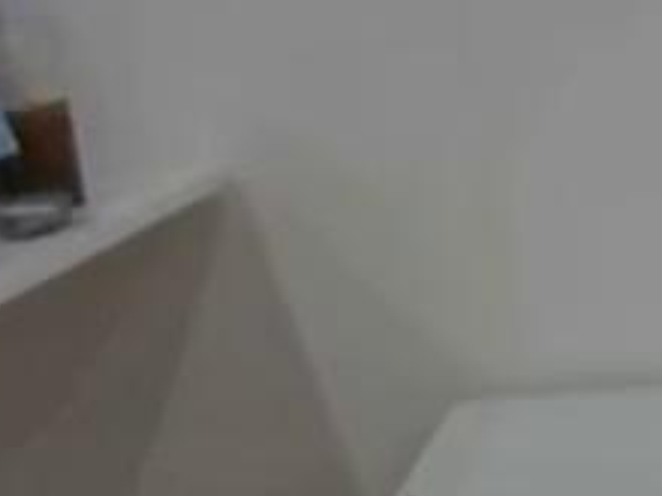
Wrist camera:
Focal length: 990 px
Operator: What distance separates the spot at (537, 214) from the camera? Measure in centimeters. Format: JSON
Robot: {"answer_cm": 74.2}
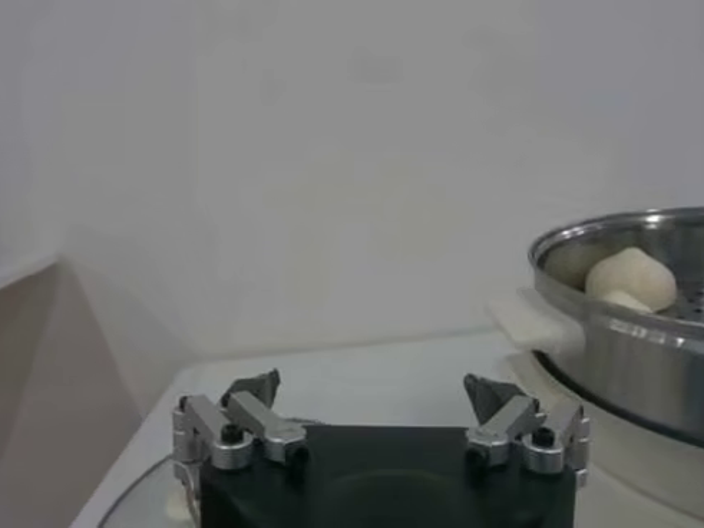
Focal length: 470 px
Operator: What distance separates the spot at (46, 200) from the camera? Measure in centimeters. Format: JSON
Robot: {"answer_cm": 72.3}
